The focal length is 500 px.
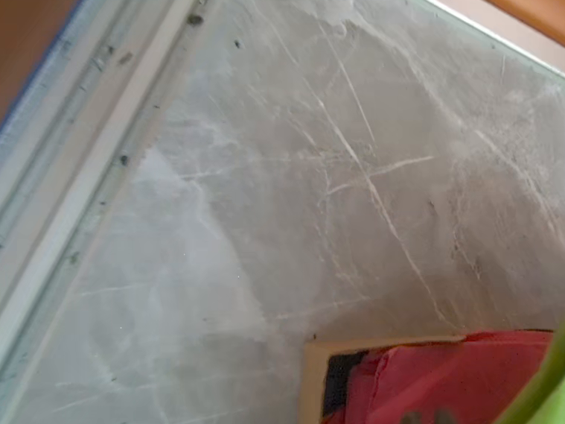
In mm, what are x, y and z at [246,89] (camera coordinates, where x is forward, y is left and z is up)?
(267, 16, 59)

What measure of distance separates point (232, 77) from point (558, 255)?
20.8 centimetres

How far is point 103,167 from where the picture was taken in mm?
267

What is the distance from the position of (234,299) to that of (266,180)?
2.13 inches

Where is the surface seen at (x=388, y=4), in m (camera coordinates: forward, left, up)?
(0.283, -0.062, 0.115)

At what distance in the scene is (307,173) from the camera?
10.38 inches

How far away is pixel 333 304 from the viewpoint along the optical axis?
255 mm

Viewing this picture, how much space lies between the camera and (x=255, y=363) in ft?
0.813

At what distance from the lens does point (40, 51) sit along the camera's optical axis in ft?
0.962

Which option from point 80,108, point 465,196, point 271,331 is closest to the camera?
point 271,331

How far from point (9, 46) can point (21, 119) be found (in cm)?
4.3

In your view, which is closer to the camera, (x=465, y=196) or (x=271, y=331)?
(x=271, y=331)

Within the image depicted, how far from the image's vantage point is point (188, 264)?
0.826 ft

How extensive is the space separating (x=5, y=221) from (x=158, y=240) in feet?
0.261

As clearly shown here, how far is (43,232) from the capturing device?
0.870ft

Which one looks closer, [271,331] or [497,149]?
[271,331]

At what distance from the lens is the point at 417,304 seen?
0.259 m

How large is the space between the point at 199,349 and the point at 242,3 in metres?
0.161

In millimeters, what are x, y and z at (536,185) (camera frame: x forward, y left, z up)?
(278, -153, 14)

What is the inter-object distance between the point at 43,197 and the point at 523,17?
30.5 centimetres

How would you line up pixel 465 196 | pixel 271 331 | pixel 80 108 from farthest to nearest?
pixel 80 108, pixel 465 196, pixel 271 331

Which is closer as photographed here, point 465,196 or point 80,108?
point 465,196

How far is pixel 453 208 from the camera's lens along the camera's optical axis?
0.883 ft
